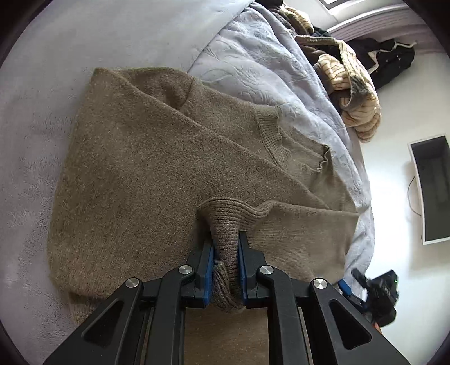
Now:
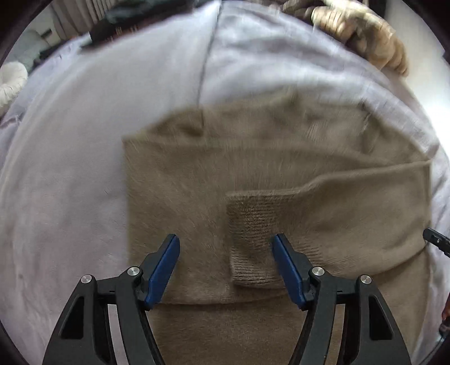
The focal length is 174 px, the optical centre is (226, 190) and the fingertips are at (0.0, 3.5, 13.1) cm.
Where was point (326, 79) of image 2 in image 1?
[305, 114]
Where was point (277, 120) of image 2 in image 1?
[254, 129]
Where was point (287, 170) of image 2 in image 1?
[249, 180]
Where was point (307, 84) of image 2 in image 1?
[289, 110]
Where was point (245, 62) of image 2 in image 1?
[247, 61]
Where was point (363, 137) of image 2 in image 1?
[315, 177]
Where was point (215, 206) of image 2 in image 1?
[171, 190]
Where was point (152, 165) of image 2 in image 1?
[114, 112]
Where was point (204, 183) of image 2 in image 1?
[166, 159]
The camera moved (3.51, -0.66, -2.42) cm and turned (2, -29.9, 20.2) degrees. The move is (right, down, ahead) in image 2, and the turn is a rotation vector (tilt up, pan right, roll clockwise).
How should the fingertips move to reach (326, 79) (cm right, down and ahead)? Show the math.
In image 1: (305, 114)
Lens distortion: too large to triangulate
Depth by eye ≈ 19.5 cm
Right of the camera ≈ 15.5 cm
Down from the camera ≈ -17.2 cm
From the fingertips = (right, down, depth) − fingertips = (15.5, -17.2, 19.5) − (0.0, 3.5, 13.1) = (15.5, -20.7, 6.4) cm
Is that point where the fingertips would close? no
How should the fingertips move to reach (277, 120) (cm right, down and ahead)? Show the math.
In image 1: (254, 129)
Lens distortion: too large to triangulate
Depth by eye ≈ 17.0 cm
Right of the camera ≈ 5.5 cm
Down from the camera ≈ -7.6 cm
From the fingertips = (right, down, depth) − fingertips = (5.5, -7.6, 17.0) − (0.0, 3.5, 13.1) = (5.5, -11.1, 3.9) cm
Is that point where the fingertips would close? no
